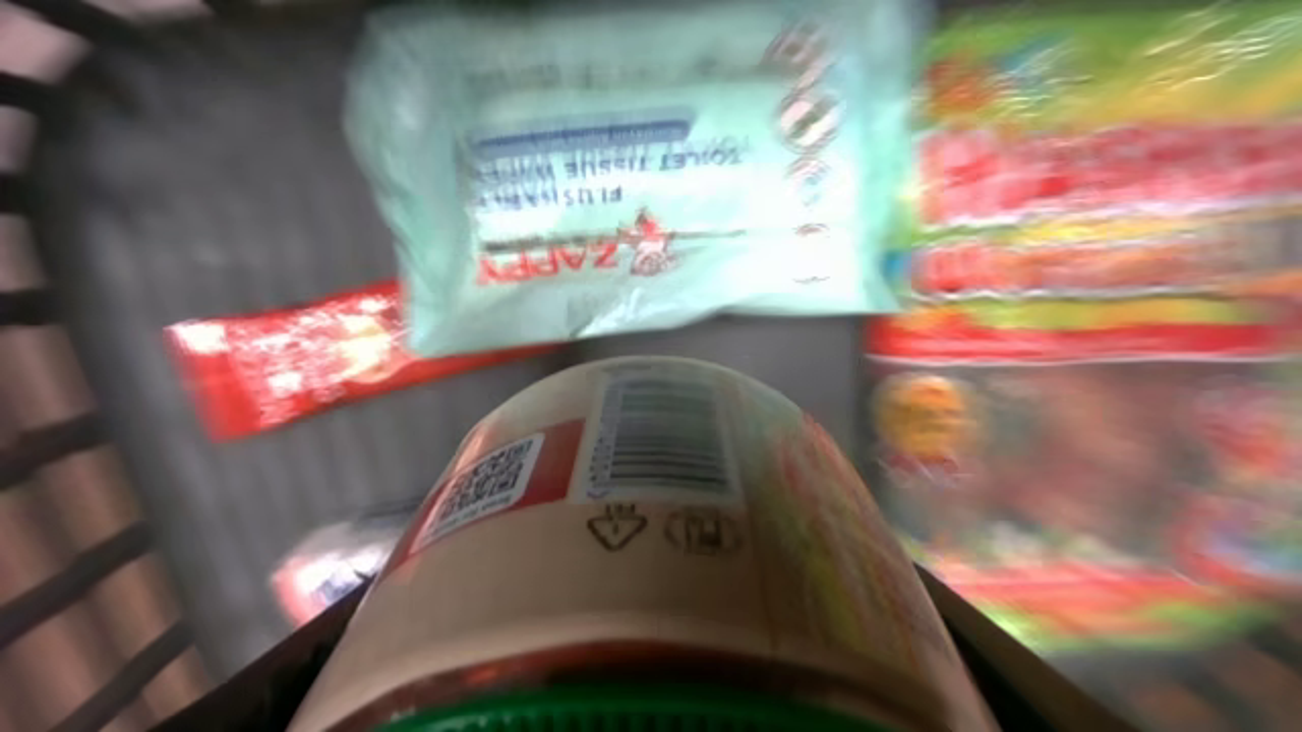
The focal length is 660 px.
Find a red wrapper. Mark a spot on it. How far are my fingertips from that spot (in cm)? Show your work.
Where the fingertips would meet: pixel (646, 601), depth ≈ 9.5 cm
Red wrapper: pixel (285, 356), depth ≈ 18.3 cm
Ahead = object depth - fingertip depth = 18.3 - 9.5 = 8.8 cm
Right of the fingertips ≈ -10.1 cm
Down from the fingertips ≈ -3.7 cm
Distance = √(ahead² + right² + down²) = √(8.8² + (-10.1)² + (-3.7)²) = 13.9 cm
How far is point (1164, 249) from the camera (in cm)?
15.4
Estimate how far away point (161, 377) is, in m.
0.19
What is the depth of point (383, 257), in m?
0.18
